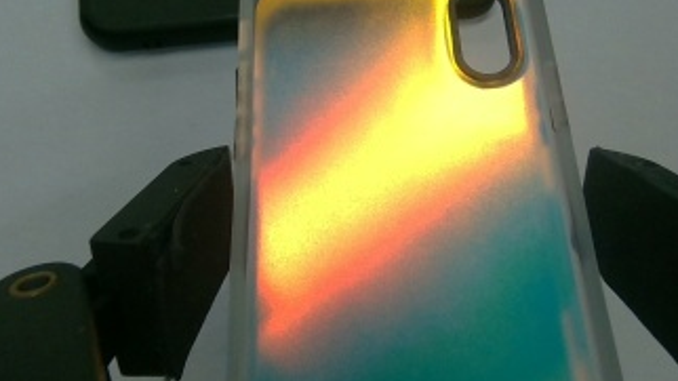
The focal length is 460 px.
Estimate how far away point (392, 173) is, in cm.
8.7
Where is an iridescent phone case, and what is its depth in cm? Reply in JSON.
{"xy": [409, 201], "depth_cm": 8.6}
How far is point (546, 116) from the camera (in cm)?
8.8
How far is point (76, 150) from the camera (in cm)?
14.7
